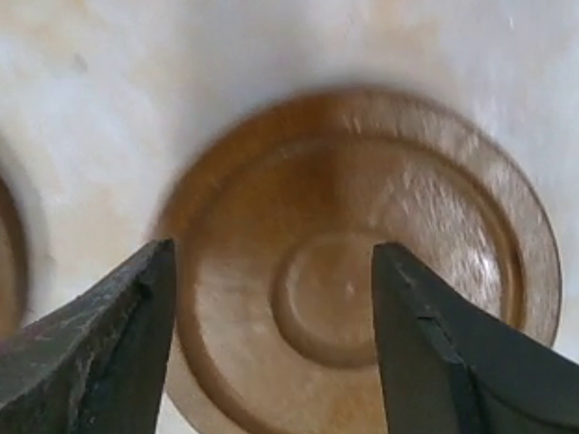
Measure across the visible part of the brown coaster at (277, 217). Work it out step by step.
Actual size ~ 10.8 cm
Edges: (185, 416), (492, 145)
Size in the image = sqrt((492 - 185)**2 + (416 - 145)**2) = 409 px
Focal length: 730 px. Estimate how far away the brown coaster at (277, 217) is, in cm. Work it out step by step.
Distance = focal length * actual size / size in the image = 730 * 10.8 / 409 = 19.3 cm
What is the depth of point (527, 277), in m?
0.189
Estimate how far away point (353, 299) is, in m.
0.192
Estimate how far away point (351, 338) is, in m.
0.193
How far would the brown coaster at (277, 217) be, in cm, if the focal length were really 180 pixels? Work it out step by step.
Distance = focal length * actual size / size in the image = 180 * 10.8 / 409 = 4.8 cm
